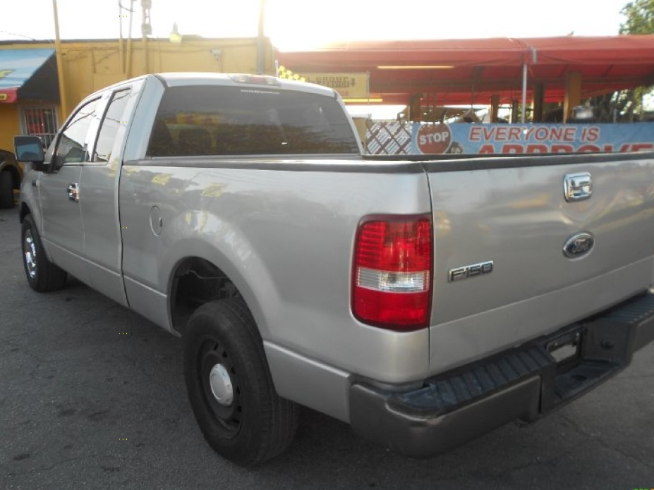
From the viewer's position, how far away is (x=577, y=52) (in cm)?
1224

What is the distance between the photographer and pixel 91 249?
3797 mm

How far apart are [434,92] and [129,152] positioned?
1688cm

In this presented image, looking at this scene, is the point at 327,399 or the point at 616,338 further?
the point at 616,338

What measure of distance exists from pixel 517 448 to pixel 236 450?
1.39 meters

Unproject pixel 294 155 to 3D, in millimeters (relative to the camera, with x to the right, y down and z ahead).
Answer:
(-219, -608, 3728)

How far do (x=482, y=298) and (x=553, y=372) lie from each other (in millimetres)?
478

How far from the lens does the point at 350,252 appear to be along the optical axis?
1817mm

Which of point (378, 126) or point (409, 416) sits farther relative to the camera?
point (378, 126)

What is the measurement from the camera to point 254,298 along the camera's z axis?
222 cm

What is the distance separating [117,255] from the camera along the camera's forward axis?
3.40 metres

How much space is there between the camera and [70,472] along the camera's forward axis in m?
2.57

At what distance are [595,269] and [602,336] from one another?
0.34 meters

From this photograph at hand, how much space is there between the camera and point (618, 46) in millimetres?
12425

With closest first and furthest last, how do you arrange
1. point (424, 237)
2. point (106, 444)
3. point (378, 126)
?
point (424, 237) → point (106, 444) → point (378, 126)

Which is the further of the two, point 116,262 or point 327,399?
point 116,262

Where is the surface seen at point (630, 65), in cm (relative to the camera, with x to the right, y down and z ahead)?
(839, -495, 1499)

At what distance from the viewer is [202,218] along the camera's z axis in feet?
8.17

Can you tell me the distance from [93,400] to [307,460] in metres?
1.46

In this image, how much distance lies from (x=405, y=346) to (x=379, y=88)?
55.4 ft

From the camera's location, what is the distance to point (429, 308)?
1798 millimetres

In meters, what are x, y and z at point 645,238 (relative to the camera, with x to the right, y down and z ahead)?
(1.59, -0.03, 2.70)

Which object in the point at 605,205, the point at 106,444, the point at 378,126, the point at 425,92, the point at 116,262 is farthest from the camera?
the point at 425,92
